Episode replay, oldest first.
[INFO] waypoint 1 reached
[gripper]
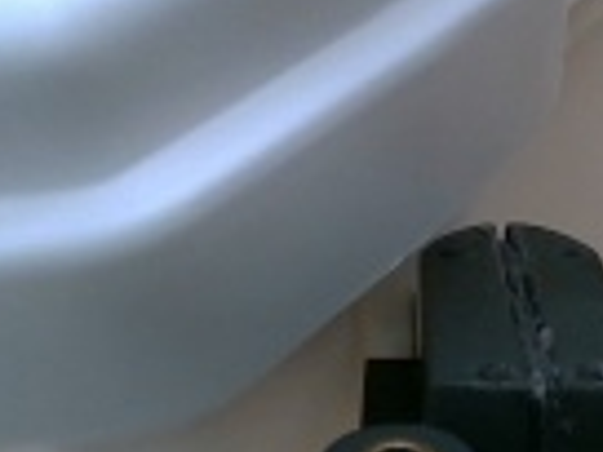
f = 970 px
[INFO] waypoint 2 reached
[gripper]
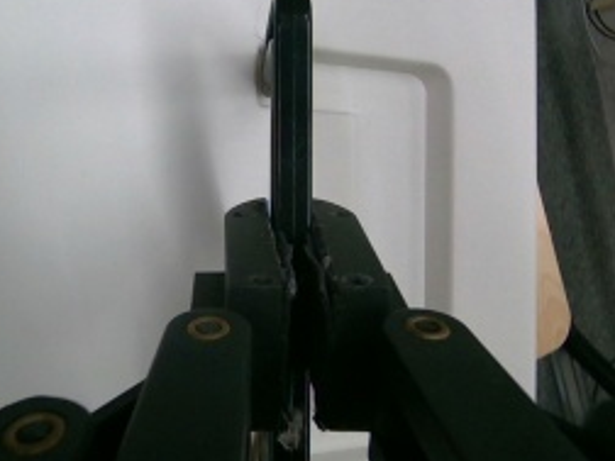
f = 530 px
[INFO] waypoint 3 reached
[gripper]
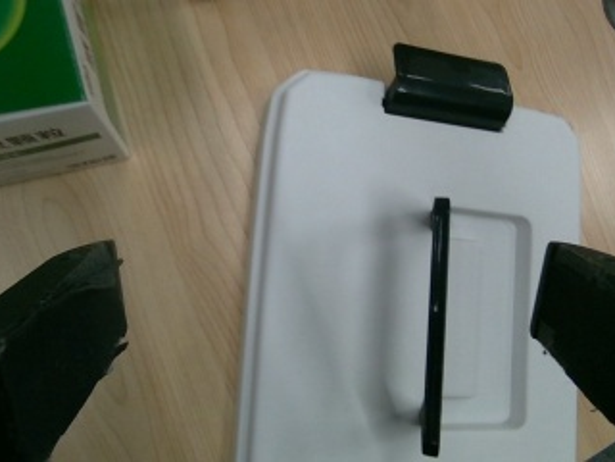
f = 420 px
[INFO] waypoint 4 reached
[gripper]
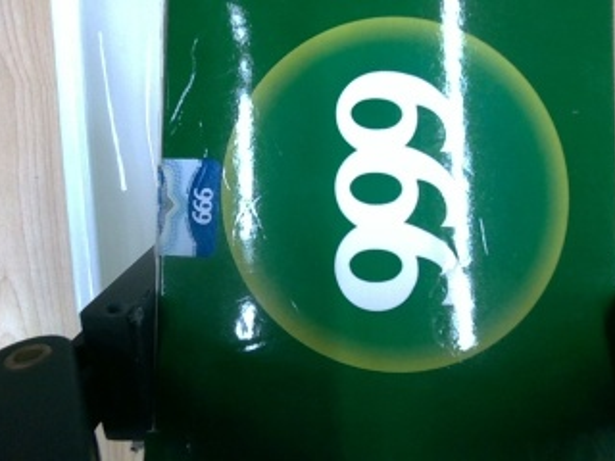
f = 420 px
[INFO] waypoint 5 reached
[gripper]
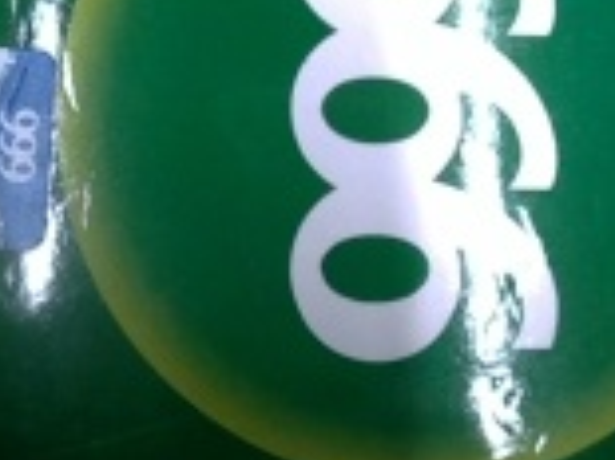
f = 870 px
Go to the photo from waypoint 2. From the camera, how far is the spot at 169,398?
5.8 centimetres
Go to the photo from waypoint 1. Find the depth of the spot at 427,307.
8.8 centimetres
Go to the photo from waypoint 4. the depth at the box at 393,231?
7.1 centimetres
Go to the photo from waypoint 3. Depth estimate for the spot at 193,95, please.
21.5 centimetres
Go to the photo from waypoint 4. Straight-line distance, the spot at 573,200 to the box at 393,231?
3.2 centimetres
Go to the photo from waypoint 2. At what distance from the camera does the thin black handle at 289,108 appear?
9.5 centimetres
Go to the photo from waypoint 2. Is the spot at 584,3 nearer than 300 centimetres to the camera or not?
yes
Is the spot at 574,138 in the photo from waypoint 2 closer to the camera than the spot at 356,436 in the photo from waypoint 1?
no
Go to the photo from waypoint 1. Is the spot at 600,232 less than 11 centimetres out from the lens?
no
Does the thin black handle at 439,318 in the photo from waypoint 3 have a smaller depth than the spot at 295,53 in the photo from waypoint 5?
no
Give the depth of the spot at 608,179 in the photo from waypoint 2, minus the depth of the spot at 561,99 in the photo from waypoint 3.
115.6 centimetres
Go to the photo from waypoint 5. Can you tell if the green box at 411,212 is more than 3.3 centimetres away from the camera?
yes
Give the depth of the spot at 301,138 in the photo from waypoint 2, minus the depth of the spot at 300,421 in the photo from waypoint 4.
2.3 centimetres
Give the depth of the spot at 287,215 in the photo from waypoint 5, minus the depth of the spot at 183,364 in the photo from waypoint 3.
-13.2 centimetres
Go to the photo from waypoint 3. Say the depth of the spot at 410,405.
20.3 centimetres
